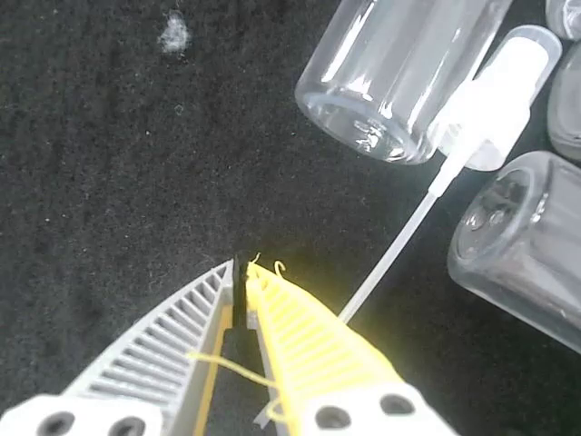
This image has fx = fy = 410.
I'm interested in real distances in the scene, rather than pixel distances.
From the spot at (193,195) to the spot at (57,170) it is 0.045 m.
Looking through the camera, the spot at (57,170) is about 0.135 m away.
From where the picture was taken, the spot at (165,112) is about 0.137 m away.
Along the camera's viewing axis, the spot at (193,195) is 0.135 m out.
The spot at (201,89) lies at a distance from the spot at (563,132) of about 0.114 m.
Measured in 3D, the distance from the spot at (165,112) to the spot at (462,356) is 0.123 m.
The spot at (462,356) has a depth from the camera of 0.128 m.
The scene depth at the spot at (399,196) is 0.133 m.
